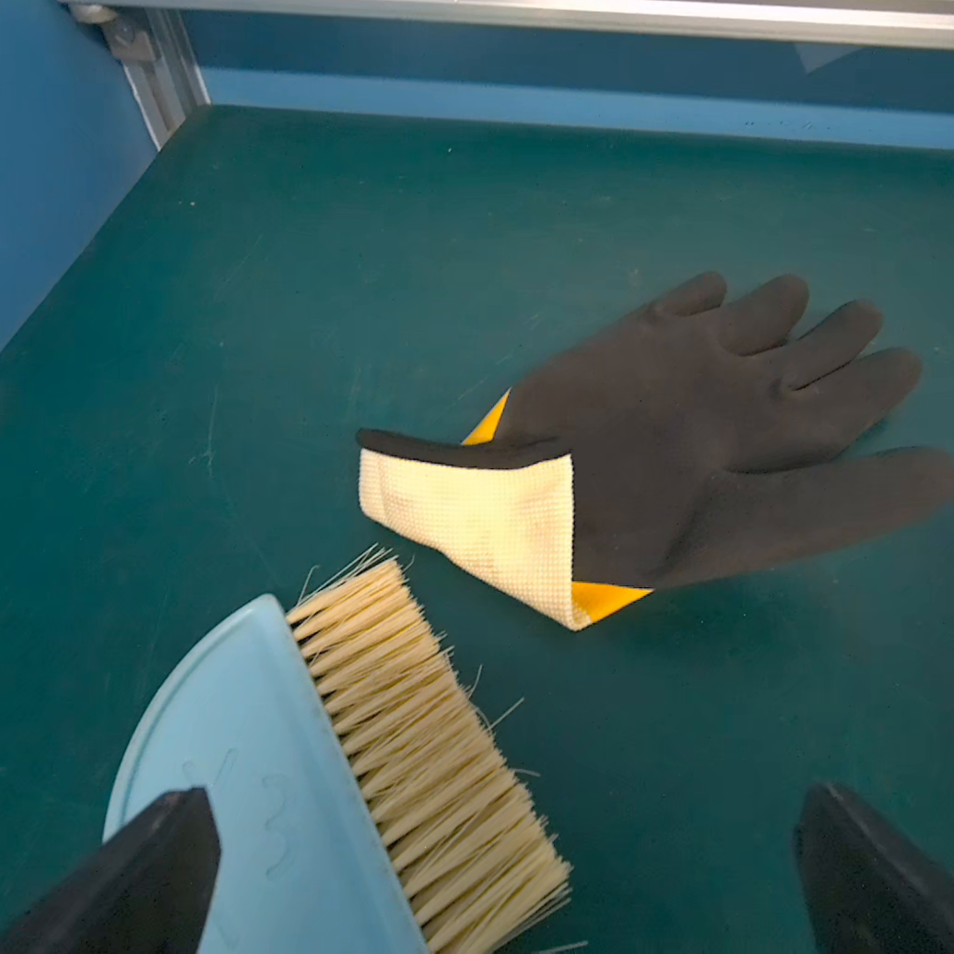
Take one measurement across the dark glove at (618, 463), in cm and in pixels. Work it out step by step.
True size ≈ 19.5 cm
Endpoints: (407, 537), (917, 360)
Size in the image = √((917 - 407)² + (537 - 360)²) = 540 px
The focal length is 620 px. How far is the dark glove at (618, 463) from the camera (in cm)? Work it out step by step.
Distance = focal length · true size / size in the image = 620 · 19.5 / 540 = 22.4 cm
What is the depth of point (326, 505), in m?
0.22
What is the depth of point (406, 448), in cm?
20.0
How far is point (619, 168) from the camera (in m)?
0.34
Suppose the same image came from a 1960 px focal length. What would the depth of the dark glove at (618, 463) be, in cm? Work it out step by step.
Distance = focal length · true size / size in the image = 1960 · 19.5 / 540 = 70.8 cm
